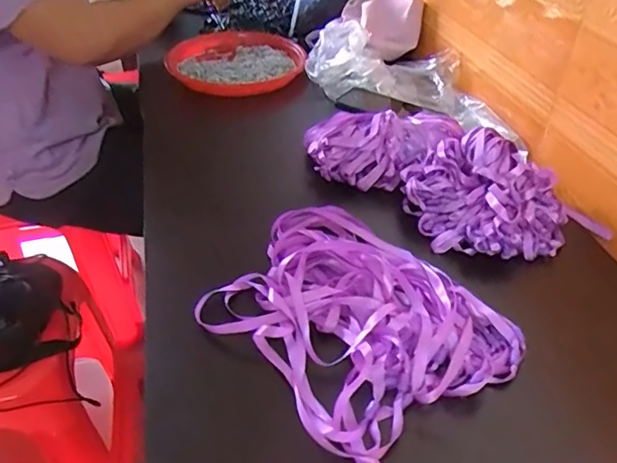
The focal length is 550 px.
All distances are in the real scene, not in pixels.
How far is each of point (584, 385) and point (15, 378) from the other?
751 millimetres

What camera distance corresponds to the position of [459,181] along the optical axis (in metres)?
0.629

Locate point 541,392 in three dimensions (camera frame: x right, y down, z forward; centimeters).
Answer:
(23.8, 16.4, 55.8)

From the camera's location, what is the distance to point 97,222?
1.197 m

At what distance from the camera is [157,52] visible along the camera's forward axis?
999 mm

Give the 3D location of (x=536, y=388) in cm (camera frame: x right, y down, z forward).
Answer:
(23.4, 16.1, 56.1)

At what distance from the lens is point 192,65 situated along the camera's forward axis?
947 mm

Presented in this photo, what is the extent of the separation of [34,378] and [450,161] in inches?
26.35

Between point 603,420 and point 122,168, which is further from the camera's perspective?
point 122,168

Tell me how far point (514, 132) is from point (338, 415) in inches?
20.14

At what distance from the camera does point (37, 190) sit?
1099 mm

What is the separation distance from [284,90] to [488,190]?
0.458 meters

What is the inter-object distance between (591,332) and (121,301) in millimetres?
1452

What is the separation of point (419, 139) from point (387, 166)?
5.8 cm

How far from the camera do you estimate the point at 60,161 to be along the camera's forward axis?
1095mm

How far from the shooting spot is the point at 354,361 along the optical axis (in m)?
0.458

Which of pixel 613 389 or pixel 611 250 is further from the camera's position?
pixel 611 250

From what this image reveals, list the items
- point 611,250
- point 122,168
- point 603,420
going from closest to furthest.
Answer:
1. point 603,420
2. point 611,250
3. point 122,168

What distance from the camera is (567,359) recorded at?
0.559m

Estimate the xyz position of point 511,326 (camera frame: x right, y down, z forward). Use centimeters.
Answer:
(18.4, 8.6, 49.7)

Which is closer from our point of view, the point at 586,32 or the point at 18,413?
the point at 586,32

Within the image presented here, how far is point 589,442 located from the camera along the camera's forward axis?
0.534m

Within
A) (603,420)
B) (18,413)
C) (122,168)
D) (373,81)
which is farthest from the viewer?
(122,168)
